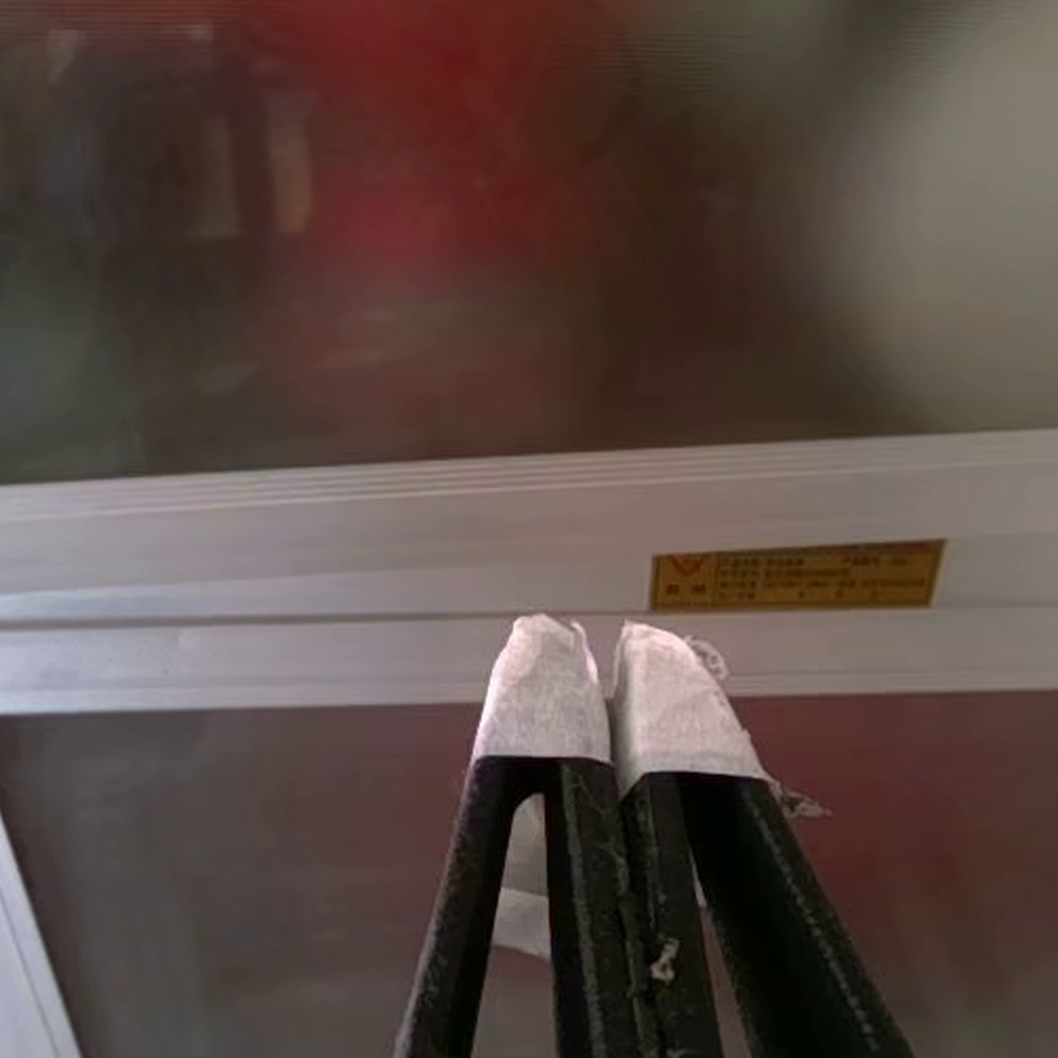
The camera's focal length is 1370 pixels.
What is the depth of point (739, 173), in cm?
35.1
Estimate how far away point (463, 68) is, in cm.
33.5
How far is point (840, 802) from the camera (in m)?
0.49
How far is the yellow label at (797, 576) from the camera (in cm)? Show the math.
Real size ≈ 9.0 cm
Edge pixels: (650, 581), (938, 573)
Size in the image = √((938 − 650)² + (581 − 573)²) = 288 px
Depth = focal length × real size ÷ size in the image = 1370 × 9.0 ÷ 288 = 42.8 cm
